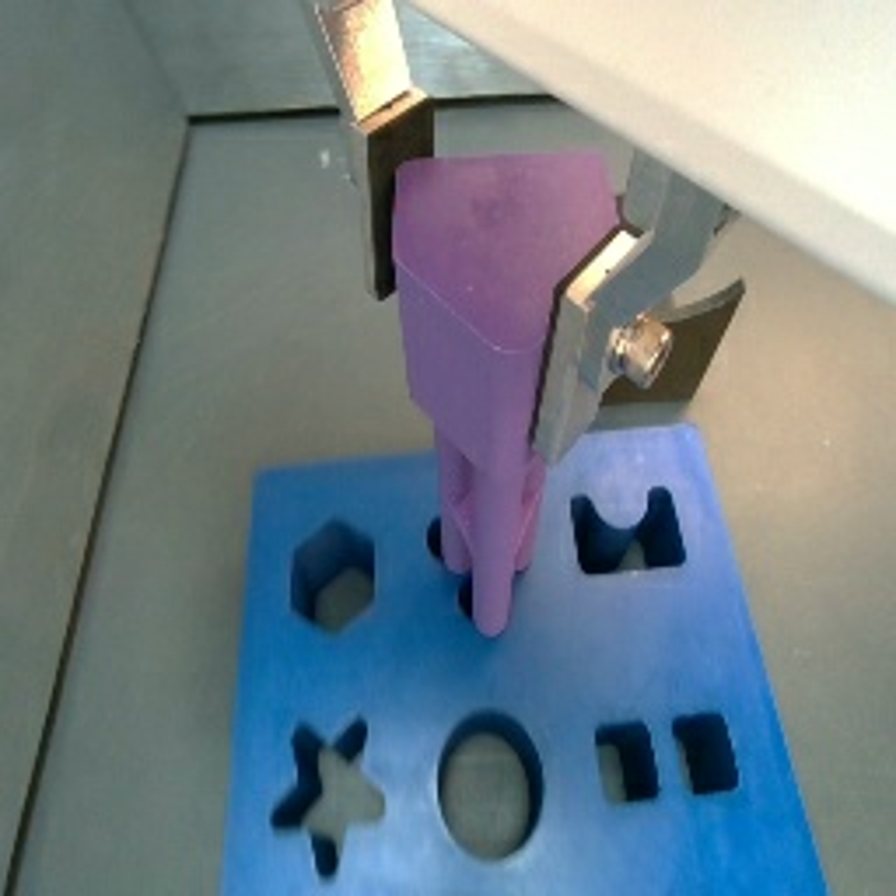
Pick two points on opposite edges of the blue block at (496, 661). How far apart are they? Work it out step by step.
True size ≈ 22.3 cm
Endpoints: (243, 661), (761, 661)
Size in the image = 761 − 243 = 518 px
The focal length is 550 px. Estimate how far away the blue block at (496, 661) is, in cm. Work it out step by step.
Depth = focal length × true size / size in the image = 550 × 22.3 / 518 = 23.7 cm
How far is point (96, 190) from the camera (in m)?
0.36
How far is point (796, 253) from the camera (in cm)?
38.5
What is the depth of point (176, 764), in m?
0.27
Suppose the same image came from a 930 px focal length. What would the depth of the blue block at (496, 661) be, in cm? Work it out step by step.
Depth = focal length × true size / size in the image = 930 × 22.3 / 518 = 40.0 cm
